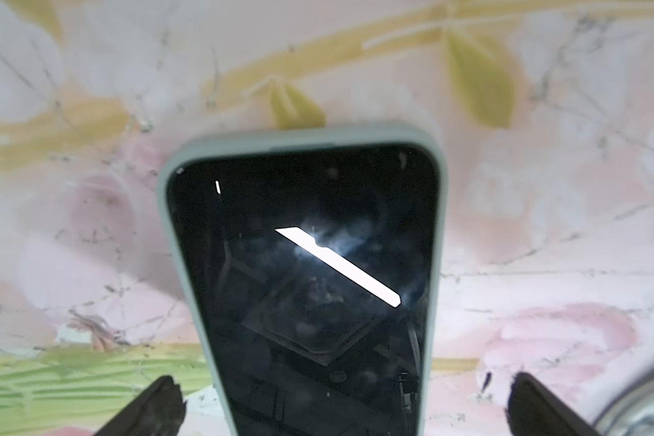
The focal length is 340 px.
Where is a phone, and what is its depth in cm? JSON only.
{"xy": [305, 217], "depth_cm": 9.0}
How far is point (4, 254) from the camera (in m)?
0.098
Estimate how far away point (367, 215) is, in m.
0.092
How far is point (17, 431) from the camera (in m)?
0.132
